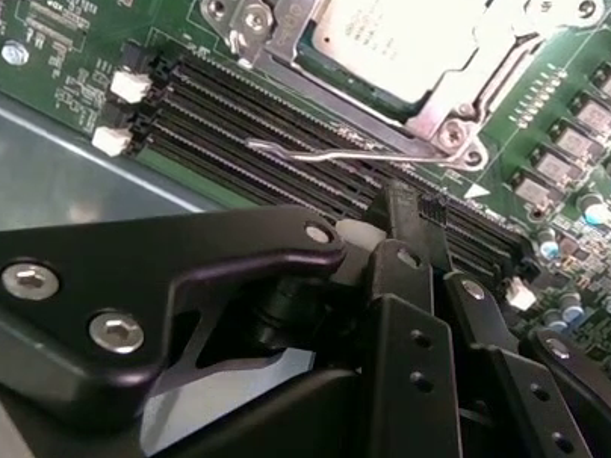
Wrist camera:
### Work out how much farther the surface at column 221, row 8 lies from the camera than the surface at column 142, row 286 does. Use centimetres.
10.6 centimetres

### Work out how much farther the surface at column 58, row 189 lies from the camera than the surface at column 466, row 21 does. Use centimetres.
3.7 centimetres

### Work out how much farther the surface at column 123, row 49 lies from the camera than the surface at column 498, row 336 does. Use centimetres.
8.7 centimetres

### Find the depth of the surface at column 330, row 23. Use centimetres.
17.5 centimetres

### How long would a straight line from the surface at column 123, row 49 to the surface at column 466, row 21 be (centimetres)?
10.7 centimetres

